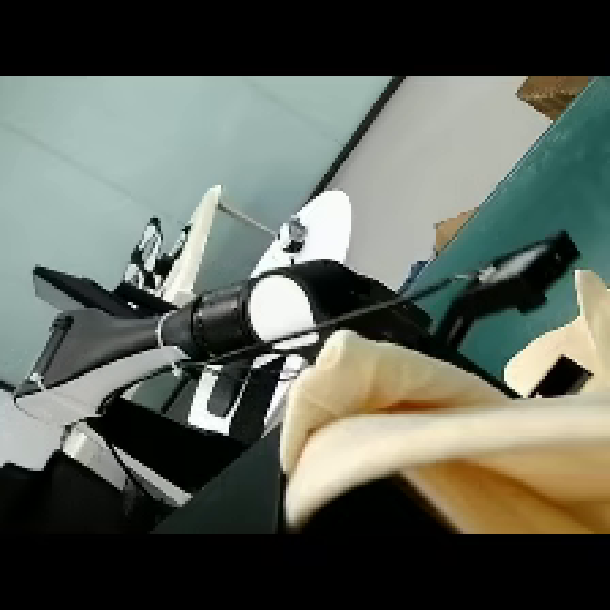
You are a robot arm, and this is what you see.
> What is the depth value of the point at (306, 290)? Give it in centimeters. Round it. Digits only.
53
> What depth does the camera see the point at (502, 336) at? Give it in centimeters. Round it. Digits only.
56
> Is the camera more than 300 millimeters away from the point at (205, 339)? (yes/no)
Yes.
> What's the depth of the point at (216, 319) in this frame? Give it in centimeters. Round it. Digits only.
58
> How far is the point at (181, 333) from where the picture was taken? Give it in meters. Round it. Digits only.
0.59
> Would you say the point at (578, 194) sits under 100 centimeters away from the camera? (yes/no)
Yes.
